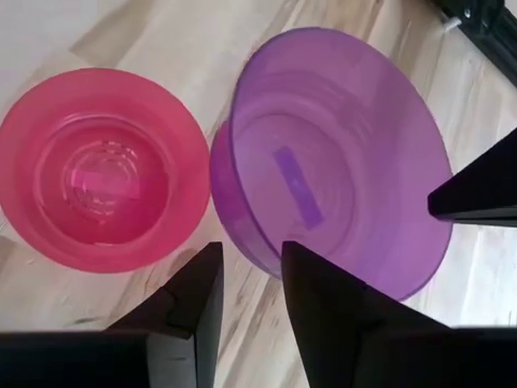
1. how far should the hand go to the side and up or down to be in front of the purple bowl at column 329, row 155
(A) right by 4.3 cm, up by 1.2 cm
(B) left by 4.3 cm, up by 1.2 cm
A
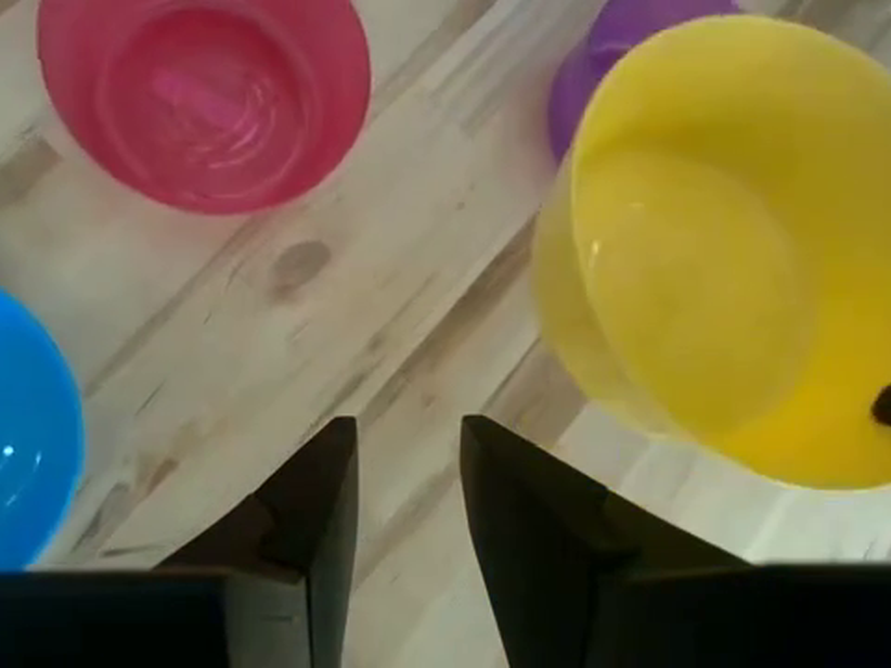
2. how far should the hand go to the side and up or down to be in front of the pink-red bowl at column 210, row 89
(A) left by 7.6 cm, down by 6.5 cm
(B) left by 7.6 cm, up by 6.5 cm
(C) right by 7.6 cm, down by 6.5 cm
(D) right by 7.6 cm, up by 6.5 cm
B
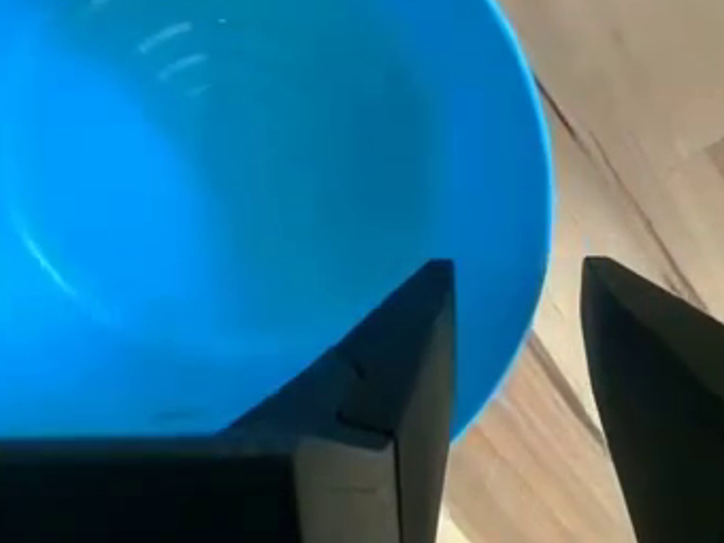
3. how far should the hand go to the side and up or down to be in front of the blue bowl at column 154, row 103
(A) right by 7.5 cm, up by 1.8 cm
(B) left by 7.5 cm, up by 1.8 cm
B
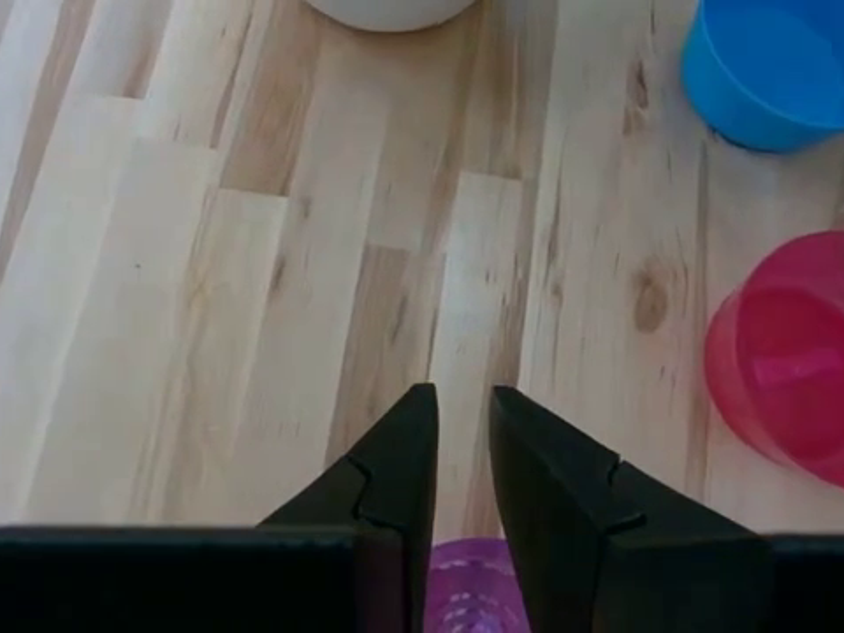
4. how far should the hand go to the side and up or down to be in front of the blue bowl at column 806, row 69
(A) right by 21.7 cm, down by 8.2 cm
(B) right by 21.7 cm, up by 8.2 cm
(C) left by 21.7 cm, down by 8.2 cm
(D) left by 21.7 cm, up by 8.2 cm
B
